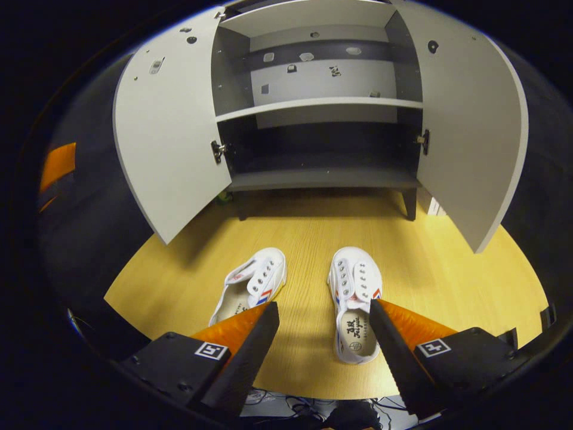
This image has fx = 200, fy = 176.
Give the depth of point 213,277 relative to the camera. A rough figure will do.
approximately 37 cm
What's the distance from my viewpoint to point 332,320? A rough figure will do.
approximately 25 cm
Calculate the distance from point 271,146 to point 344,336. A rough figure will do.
approximately 69 cm
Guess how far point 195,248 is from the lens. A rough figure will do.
approximately 47 cm
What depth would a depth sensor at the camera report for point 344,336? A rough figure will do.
approximately 18 cm
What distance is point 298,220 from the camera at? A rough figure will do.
approximately 50 cm
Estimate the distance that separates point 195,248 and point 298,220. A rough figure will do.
approximately 30 cm
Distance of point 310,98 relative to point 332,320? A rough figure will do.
approximately 69 cm
